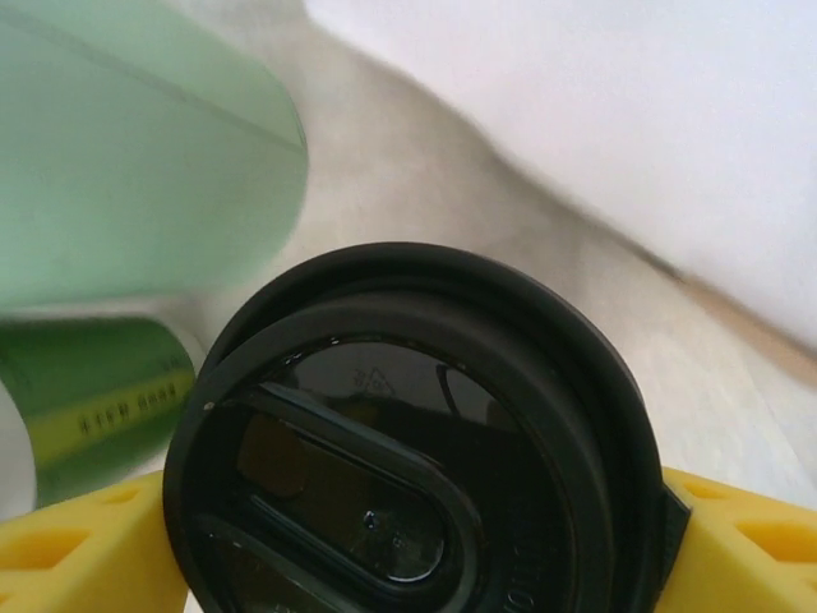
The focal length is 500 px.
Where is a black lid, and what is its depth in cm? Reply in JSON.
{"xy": [409, 447], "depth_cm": 7.4}
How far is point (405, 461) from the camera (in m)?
0.072
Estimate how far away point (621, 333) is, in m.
0.180
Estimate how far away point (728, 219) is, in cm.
12.7
